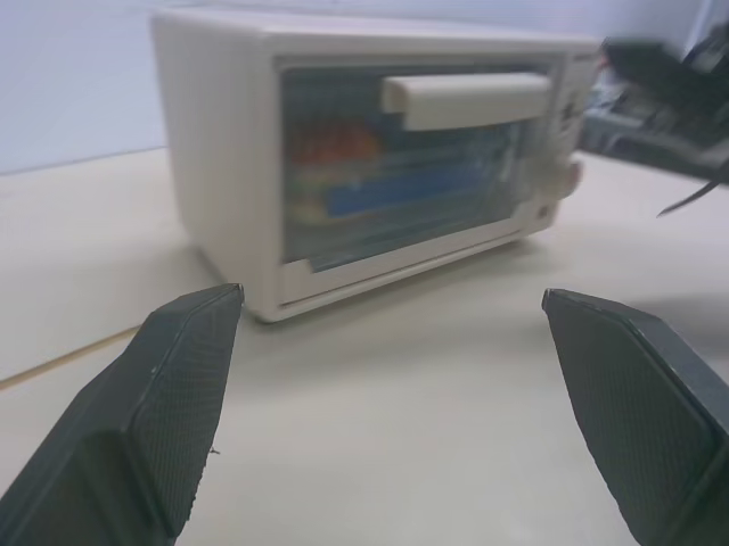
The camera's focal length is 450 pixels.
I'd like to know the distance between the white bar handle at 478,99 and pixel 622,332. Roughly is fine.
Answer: 22 centimeters.
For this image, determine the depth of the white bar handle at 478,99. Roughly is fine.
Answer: 26 centimeters.
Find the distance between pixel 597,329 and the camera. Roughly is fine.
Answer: 8 centimeters.
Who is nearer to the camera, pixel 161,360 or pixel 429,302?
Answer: Pixel 161,360.
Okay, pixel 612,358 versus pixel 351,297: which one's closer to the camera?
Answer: Pixel 612,358.
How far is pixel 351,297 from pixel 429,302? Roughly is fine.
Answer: 6 centimeters.
